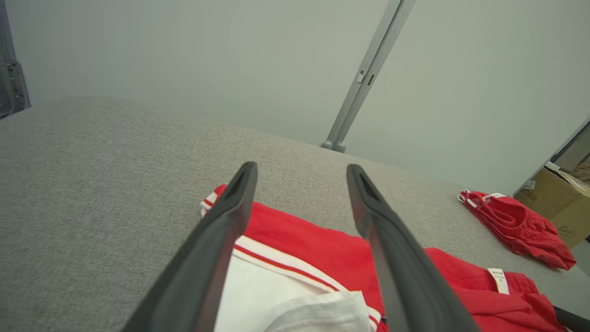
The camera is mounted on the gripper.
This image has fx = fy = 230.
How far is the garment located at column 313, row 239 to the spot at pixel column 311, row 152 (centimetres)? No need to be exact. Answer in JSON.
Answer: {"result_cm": 20}
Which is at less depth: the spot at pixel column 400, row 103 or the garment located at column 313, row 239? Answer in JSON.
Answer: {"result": "garment located at column 313, row 239"}
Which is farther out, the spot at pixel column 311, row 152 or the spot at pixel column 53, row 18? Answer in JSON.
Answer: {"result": "spot at pixel column 53, row 18"}
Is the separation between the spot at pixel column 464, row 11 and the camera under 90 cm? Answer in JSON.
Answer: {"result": true}
